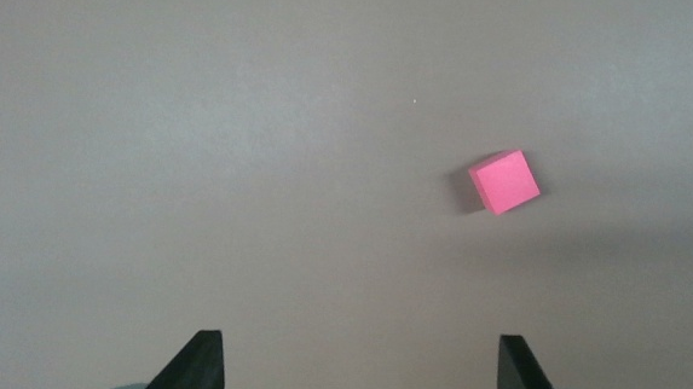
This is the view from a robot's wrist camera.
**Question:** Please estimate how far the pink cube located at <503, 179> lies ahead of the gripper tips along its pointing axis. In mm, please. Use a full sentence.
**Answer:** The gripper's remaining advance to be level with the pink cube located at <503, 179> is 400 mm.

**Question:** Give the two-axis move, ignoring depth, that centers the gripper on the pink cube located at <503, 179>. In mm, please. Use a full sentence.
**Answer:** In the plane normal to the approach direction, the tool must move to align with the pink cube located at <503, 179> by 144 mm right and 33 mm up.

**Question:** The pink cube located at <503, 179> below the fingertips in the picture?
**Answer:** No.

